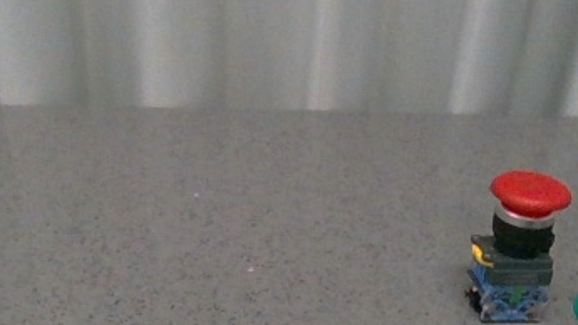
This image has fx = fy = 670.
the red-capped button_width (centimeters): 4
